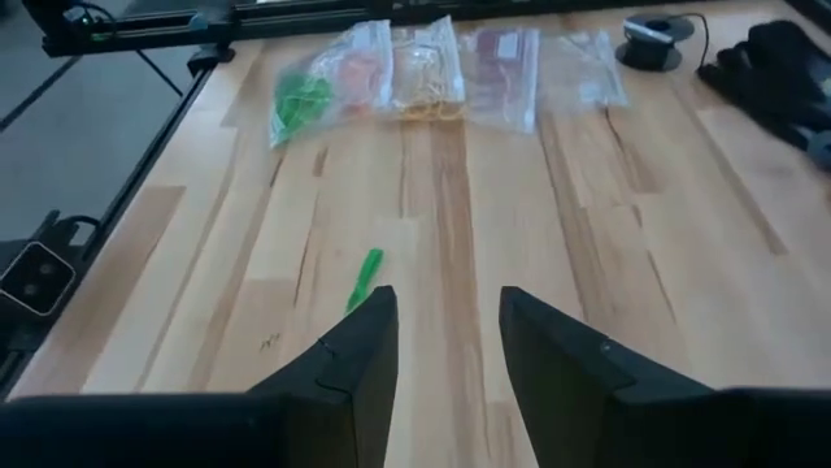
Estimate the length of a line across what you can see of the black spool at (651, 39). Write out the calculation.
True size: about 5.7 cm
Edge pixels: (624, 30), (677, 49)
Size in the image = sqrt((677 - 624)^2 + (49 - 30)^2) = 56 px
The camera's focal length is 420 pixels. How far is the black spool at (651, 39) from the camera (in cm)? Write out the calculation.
Depth = focal length * true size / size in the image = 420 * 5.7 / 56 = 42.8 cm
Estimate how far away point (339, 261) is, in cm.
33.1
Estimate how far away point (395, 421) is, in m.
0.250
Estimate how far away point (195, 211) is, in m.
0.385
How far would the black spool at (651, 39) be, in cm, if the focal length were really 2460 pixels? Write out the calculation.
Depth = focal length * true size / size in the image = 2460 * 5.7 / 56 = 250.4 cm
